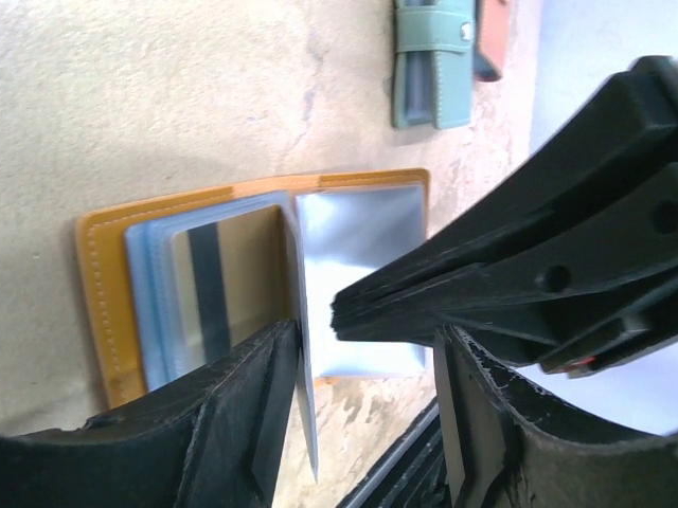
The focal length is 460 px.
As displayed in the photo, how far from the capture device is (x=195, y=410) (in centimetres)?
8.0

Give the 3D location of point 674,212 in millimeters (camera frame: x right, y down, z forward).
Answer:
(81, -10, 102)

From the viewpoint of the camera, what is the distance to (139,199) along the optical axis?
0.15 m

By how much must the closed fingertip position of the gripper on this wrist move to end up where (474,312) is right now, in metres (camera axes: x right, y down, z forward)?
(0.038, -0.005, 0.006)

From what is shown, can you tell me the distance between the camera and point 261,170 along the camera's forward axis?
18.8cm

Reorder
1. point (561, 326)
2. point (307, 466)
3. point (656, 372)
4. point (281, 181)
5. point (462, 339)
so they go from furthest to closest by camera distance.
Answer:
1. point (656, 372)
2. point (307, 466)
3. point (281, 181)
4. point (561, 326)
5. point (462, 339)

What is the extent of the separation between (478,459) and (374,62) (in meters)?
0.21

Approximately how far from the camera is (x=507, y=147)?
480 mm

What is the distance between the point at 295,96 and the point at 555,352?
0.485 feet

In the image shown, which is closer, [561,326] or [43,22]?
[43,22]

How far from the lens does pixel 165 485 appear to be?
2.59 inches

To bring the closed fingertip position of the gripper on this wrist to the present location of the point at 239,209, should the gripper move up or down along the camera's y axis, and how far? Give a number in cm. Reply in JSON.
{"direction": "up", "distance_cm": 4.1}

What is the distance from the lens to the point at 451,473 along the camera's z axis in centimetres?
12.3

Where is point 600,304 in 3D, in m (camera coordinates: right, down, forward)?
(0.082, 0.016, 0.136)

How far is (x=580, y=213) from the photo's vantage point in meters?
0.13

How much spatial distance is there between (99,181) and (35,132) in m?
0.02

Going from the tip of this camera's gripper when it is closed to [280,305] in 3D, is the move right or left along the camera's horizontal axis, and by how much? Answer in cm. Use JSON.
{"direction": "left", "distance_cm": 3.2}

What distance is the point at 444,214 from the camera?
0.36 metres

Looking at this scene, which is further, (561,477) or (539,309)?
(539,309)

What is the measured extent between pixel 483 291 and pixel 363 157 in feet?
0.44

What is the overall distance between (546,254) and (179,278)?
111 millimetres

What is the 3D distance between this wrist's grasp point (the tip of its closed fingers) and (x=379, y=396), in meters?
0.17

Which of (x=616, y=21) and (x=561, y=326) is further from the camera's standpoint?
(x=616, y=21)

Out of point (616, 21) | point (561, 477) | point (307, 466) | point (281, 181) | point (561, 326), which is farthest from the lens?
point (616, 21)

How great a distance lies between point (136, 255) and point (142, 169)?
28mm

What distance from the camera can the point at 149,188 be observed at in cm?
15.0

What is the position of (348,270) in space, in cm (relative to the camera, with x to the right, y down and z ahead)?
(0.4, 0.7, 18.3)
